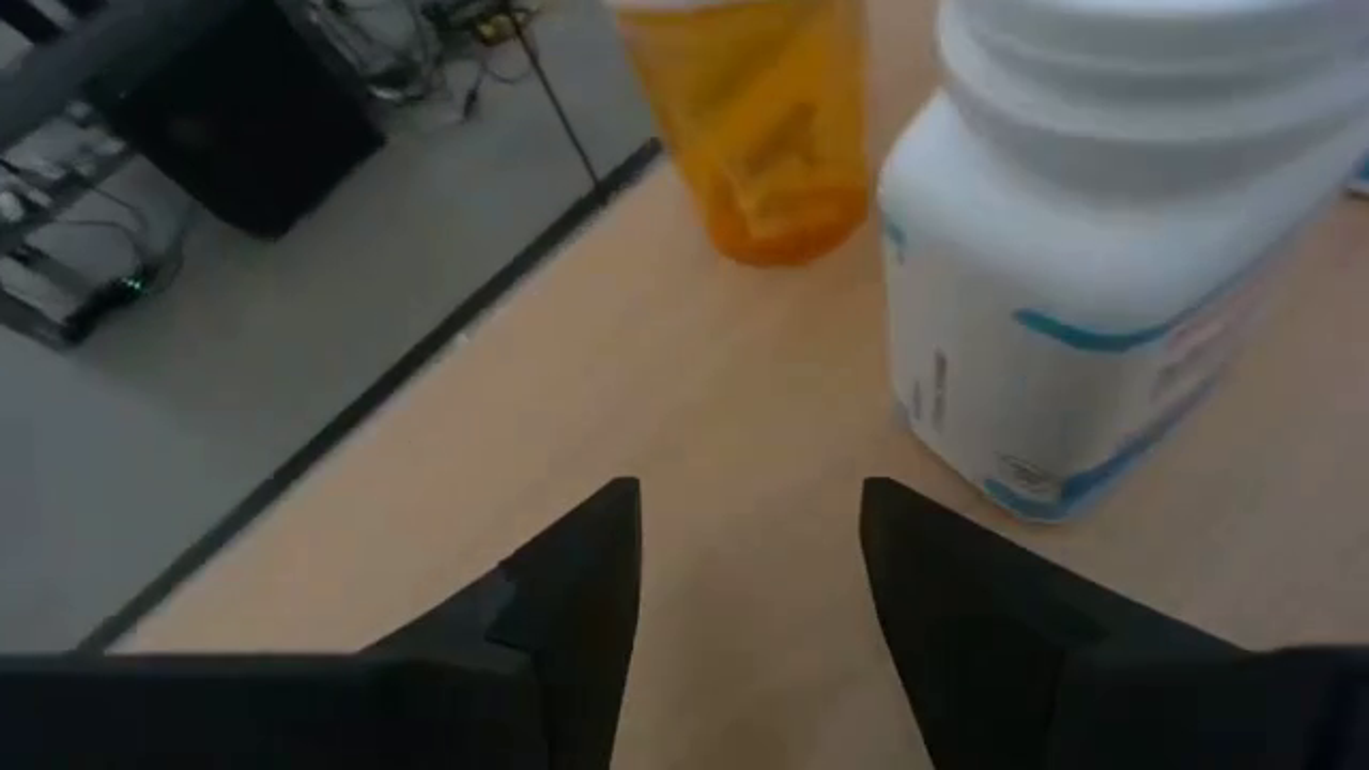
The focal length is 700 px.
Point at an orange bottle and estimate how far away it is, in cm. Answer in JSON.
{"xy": [747, 118], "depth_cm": 12.0}
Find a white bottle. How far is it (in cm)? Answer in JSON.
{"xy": [1113, 255], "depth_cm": 6.3}
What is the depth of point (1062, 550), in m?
0.106
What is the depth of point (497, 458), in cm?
14.5
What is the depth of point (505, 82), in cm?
211.1
